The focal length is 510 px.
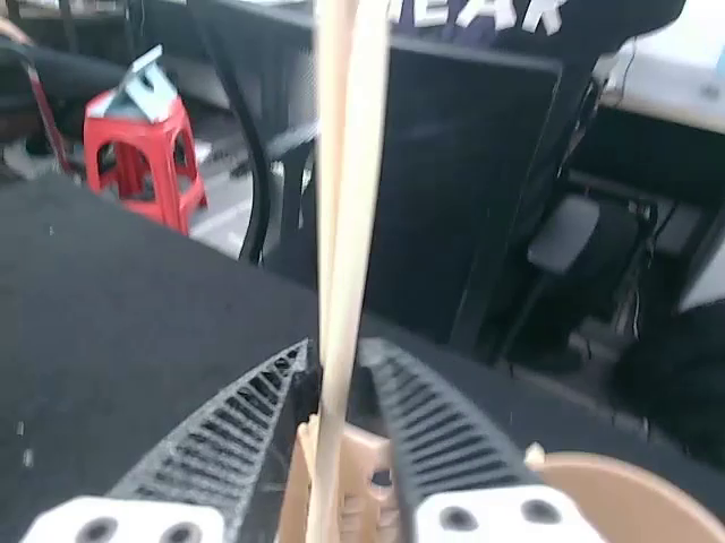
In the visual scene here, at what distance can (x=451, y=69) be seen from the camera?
49.3 centimetres

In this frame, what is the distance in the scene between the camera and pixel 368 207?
10.8 cm

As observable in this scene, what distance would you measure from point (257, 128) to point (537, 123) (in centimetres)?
33.6

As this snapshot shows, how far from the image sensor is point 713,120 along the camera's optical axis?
1174 mm

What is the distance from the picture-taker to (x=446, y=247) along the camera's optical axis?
2.037 ft

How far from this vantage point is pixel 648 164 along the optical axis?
4.234ft

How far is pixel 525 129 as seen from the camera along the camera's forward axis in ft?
1.64

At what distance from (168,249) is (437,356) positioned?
272mm

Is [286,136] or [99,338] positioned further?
[286,136]

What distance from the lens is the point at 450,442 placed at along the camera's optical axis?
9.2 centimetres

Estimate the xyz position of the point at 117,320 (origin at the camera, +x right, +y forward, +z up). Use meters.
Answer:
(-0.193, 0.419, -0.046)

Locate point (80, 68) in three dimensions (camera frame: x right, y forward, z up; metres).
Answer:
(-0.566, 1.063, 0.403)

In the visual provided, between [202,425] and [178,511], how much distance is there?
0.072ft

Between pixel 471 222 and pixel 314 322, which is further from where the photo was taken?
pixel 471 222

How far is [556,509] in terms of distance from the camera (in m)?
0.08

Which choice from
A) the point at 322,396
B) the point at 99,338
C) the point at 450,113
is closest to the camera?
the point at 322,396

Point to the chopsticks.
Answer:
(346,192)

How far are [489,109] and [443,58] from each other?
66 millimetres
